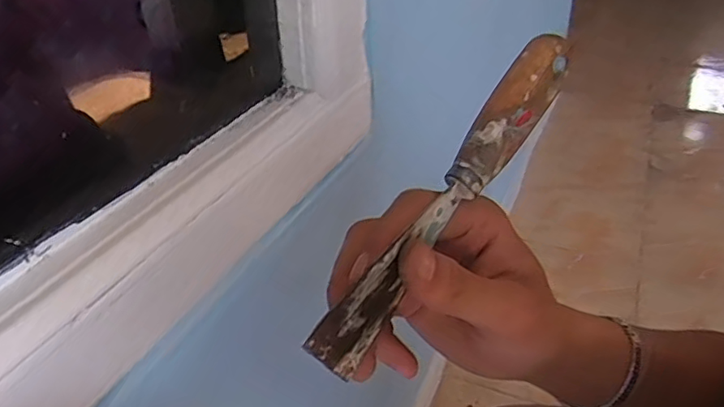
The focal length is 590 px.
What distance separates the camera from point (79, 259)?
0.21 m

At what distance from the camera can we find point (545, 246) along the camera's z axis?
1249mm

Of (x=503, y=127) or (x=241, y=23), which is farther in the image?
(x=241, y=23)

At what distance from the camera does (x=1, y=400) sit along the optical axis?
180 millimetres

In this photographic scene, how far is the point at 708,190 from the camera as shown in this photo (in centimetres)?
139.7

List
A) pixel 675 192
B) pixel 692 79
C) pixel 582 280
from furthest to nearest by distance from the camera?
pixel 692 79, pixel 675 192, pixel 582 280

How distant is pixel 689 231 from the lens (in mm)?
1268

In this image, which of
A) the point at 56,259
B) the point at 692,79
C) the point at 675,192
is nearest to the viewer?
the point at 56,259

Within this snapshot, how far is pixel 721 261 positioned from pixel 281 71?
116.5 cm

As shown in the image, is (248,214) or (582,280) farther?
(582,280)

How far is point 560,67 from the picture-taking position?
0.841 ft

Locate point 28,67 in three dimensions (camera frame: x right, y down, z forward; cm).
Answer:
(-19.3, -7.9, 34.3)

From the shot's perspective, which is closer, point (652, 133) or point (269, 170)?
point (269, 170)

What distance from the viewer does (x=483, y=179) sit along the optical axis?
0.24 metres

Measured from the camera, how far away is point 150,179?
0.26m

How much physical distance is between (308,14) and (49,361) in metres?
0.21

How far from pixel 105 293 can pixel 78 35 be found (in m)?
0.21

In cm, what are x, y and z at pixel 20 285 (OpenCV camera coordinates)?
(-11.8, 2.9, 20.5)

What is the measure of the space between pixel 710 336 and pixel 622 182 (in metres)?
1.09

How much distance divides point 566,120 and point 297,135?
1.48m

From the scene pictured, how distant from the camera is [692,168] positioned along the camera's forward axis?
1.53 m

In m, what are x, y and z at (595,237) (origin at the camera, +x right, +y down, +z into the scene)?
(0.501, 0.072, 1.268)

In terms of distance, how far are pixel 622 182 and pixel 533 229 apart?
0.33 metres
